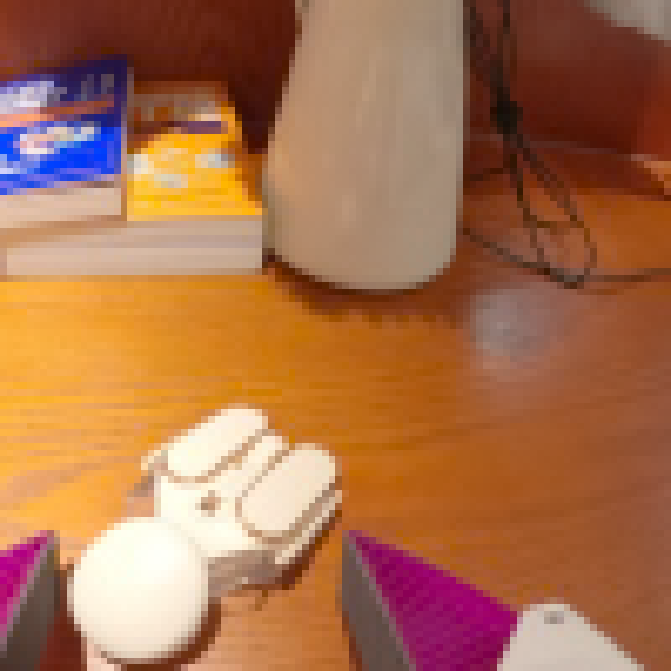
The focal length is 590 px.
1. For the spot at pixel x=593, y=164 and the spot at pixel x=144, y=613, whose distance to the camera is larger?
the spot at pixel x=593, y=164
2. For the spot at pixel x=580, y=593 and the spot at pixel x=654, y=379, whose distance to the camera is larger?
the spot at pixel x=654, y=379
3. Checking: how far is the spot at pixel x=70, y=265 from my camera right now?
30.0 centimetres
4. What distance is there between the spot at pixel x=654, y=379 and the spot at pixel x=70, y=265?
35.6 centimetres
